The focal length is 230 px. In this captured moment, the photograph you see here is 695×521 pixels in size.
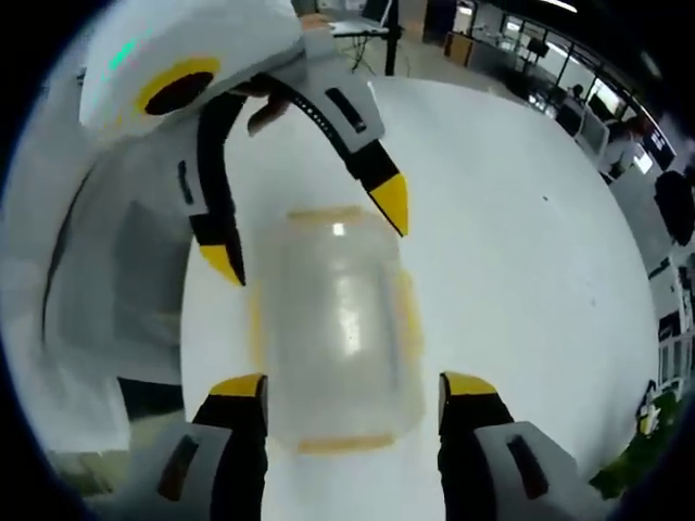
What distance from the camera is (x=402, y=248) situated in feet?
0.830

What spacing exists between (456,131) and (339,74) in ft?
1.335

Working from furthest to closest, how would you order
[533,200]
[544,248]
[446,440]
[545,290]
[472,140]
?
1. [472,140]
2. [533,200]
3. [544,248]
4. [545,290]
5. [446,440]

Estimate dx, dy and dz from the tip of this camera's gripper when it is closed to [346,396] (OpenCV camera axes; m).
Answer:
(-0.015, 0.064, 0.062)

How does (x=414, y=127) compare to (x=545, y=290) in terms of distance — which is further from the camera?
(x=414, y=127)

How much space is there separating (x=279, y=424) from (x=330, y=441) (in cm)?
5.1

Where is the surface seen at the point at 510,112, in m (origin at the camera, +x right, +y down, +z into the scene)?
(0.502, -0.488, 0.463)

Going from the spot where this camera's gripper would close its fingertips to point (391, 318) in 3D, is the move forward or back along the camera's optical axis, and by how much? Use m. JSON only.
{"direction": "forward", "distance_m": 0.093}

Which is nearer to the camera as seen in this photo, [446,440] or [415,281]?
[446,440]

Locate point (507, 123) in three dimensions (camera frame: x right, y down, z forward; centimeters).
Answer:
(42.3, -38.9, 41.9)

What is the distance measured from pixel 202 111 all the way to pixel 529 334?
0.353m

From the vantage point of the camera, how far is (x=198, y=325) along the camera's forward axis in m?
0.214

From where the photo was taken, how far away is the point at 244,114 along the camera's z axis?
1.307ft

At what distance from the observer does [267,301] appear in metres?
0.227

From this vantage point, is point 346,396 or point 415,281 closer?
point 346,396

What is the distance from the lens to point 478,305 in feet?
0.737

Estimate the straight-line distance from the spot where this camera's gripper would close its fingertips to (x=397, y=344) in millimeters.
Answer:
91

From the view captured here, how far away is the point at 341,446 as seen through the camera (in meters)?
0.168

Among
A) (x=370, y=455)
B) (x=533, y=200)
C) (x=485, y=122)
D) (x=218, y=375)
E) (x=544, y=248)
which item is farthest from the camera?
(x=485, y=122)

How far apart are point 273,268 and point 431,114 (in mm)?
442

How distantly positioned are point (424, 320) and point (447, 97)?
58.7 cm

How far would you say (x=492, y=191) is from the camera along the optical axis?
11.70 inches

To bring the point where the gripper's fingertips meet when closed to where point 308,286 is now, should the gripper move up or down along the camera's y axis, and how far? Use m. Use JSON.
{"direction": "up", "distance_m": 0.036}

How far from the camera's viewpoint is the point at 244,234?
261mm

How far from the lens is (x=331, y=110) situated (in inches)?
3.35

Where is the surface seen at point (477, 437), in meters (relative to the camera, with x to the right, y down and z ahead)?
(0.041, 0.055, 0.050)

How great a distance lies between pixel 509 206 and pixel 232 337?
16.23 inches
